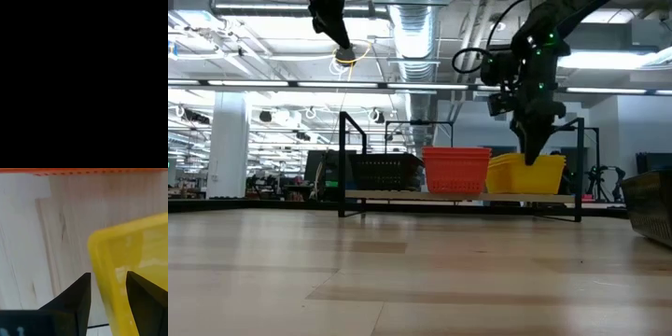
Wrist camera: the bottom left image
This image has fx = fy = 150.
Query: Tell me whether the jaws would still fall short of the yellow basket @ [167, 256] once pushed 11 centimetres along their axis. Write 1 for yes and 0 for no.
Result: 0
Query: How far should the hand move laterally to line up with the yellow basket @ [167, 256] in centimeters? A rough figure will do. Just the number. Use signs: + is right.
Result: +7
